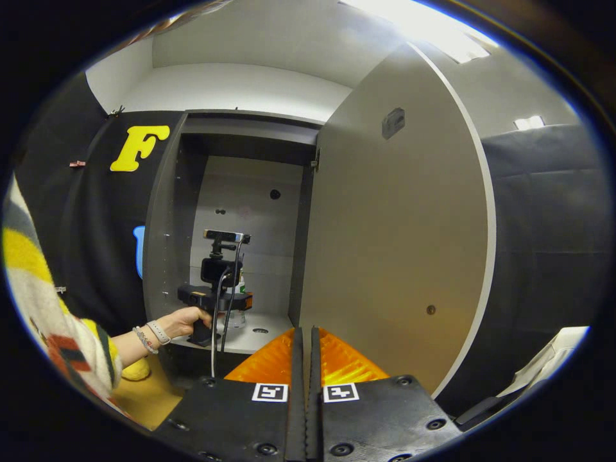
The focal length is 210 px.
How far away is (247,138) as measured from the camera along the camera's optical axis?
46.2 cm

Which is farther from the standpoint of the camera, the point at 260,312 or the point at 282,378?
the point at 260,312

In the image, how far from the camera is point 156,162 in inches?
26.27

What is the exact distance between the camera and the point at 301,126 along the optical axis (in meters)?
0.49

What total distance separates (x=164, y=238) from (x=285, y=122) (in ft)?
1.44

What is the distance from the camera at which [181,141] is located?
38.3cm

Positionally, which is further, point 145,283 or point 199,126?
point 199,126

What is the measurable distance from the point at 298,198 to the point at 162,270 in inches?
19.38

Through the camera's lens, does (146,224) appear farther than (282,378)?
Yes

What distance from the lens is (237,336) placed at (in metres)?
0.41

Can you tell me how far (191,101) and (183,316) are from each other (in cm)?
122.3

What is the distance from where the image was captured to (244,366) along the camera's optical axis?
8.3cm

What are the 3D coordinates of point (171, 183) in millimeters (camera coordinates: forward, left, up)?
(377, 308, 124)

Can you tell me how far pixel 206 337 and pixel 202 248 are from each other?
0.33 meters

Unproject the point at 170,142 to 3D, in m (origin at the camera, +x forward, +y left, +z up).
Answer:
(0.342, 0.305, 0.225)

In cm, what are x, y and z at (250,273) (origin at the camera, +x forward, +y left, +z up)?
(60.0, 17.7, -14.6)

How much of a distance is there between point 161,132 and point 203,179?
0.48 meters

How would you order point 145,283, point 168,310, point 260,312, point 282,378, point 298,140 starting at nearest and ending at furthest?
point 282,378
point 145,283
point 168,310
point 298,140
point 260,312

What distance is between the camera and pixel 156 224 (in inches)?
12.99

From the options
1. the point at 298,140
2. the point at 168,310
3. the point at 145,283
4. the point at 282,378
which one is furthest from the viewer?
the point at 298,140

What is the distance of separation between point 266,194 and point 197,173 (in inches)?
9.57

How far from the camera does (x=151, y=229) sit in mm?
312

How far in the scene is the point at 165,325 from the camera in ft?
0.92
